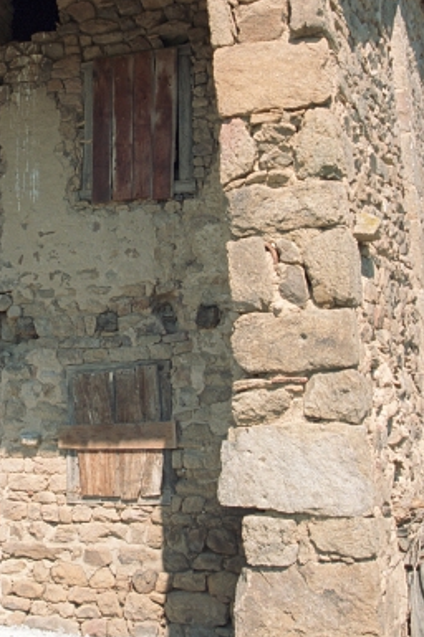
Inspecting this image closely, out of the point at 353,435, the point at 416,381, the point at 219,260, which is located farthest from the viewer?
the point at 219,260

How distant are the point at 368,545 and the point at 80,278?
3.88m

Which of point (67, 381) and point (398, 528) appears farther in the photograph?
point (67, 381)

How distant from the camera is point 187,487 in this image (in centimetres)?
674

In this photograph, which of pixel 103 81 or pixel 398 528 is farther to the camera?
pixel 103 81

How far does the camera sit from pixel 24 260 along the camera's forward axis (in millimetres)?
7355

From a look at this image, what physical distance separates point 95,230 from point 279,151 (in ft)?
10.7

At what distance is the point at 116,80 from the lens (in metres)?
7.20

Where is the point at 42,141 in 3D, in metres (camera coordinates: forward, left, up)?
(7.41, 1.43, 1.50)

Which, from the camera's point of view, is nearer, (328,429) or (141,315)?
(328,429)

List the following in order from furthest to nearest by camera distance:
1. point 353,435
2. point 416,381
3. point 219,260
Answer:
point 219,260
point 416,381
point 353,435

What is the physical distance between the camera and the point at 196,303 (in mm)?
6819

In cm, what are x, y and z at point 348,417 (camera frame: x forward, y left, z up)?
(398, -58, -42)

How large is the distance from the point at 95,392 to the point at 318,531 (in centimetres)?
339

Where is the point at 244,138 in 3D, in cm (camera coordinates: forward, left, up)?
(420, -15, 85)

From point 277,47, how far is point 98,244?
3.29 m

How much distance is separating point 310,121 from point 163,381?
10.6 feet

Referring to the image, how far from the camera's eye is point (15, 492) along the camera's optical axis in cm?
721

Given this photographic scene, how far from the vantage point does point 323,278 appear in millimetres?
4040

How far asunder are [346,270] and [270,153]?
0.66m

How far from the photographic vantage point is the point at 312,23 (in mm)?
4098

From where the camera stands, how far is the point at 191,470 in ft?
22.1

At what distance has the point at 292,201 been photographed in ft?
13.5
